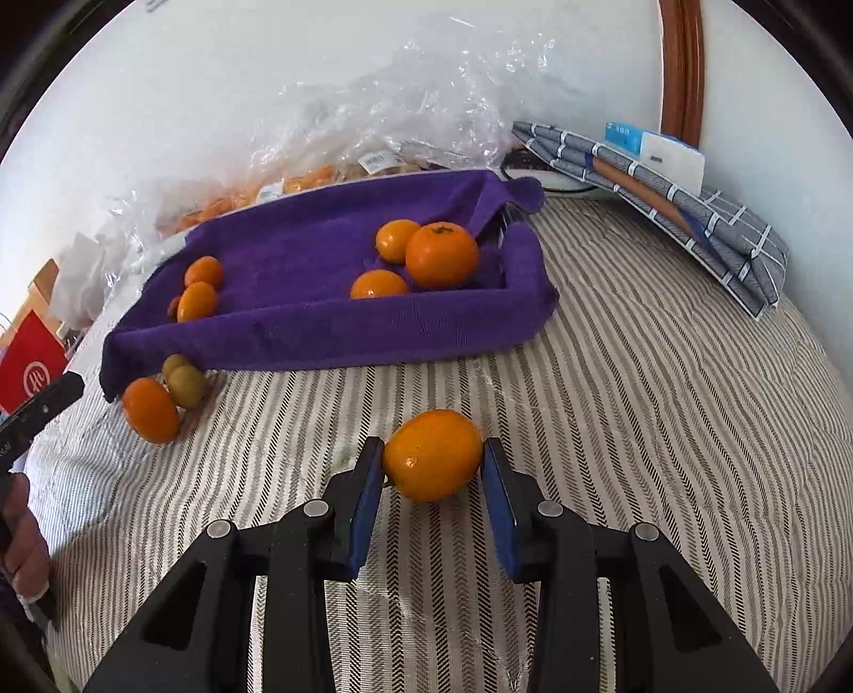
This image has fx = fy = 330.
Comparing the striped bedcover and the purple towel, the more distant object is the purple towel.
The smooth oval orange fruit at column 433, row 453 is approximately 0.03 meters in width.
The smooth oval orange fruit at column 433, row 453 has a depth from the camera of 0.10 meters.
